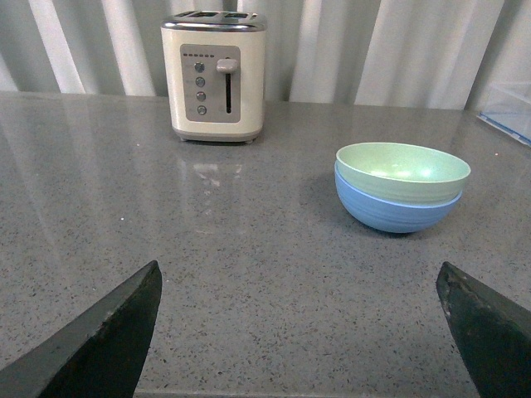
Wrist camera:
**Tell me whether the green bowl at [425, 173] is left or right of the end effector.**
Pretty sure it's right.

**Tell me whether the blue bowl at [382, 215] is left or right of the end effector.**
Pretty sure it's right.

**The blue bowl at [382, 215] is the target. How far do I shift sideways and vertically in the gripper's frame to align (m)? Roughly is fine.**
You'd move 0.11 meters right and 0.10 meters down.

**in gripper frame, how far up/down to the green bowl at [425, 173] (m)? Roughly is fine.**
It's 0.10 meters down in the gripper's frame.

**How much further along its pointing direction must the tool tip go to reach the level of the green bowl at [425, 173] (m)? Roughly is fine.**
Looks like 0.28 meters.

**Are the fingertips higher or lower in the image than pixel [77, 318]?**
In the image, the fingertips appear higher than pixel [77, 318].

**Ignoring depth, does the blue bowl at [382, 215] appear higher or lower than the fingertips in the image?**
The blue bowl at [382, 215] is higher in the image.

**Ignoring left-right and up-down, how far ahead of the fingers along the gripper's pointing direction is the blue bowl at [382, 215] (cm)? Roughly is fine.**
20 centimeters forward.

